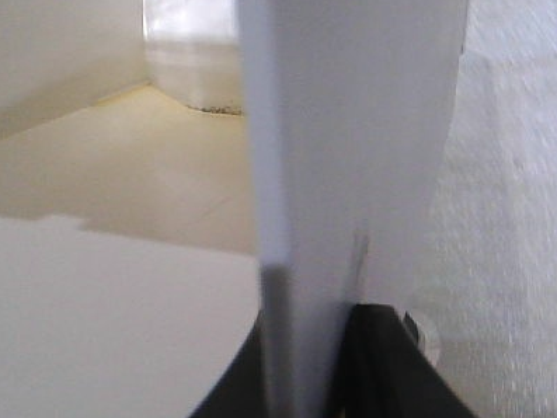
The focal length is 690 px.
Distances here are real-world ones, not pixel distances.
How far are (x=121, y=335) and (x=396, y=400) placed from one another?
0.218 meters

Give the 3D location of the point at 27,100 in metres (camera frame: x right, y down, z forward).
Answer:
(-0.171, -0.075, 0.486)

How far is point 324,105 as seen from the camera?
8.5 centimetres

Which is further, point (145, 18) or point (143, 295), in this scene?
point (145, 18)

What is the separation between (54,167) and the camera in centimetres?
45.9

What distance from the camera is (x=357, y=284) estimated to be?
12.4cm

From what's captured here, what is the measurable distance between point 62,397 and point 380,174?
0.164 m

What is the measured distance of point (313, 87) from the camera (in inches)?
3.13

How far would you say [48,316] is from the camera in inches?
11.58

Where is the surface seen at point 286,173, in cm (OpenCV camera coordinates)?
(0.1, -0.4, 7.5)

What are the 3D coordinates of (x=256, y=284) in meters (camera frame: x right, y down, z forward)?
(-0.011, 0.039, 0.359)

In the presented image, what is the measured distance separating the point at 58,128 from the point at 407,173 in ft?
1.195

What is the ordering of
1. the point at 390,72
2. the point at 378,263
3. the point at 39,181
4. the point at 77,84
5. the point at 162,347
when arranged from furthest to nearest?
the point at 77,84 > the point at 39,181 > the point at 162,347 > the point at 378,263 > the point at 390,72

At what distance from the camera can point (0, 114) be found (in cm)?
46.9

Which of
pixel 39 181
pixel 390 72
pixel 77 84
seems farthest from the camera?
pixel 77 84

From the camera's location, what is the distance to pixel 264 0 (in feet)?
0.213

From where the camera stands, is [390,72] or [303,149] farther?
[390,72]

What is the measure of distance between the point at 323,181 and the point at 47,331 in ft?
0.730

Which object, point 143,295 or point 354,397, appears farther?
point 143,295

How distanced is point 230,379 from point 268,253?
0.82 inches

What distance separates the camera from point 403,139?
6.33 inches

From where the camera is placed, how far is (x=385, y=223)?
149 millimetres

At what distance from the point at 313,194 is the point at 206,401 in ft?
0.094
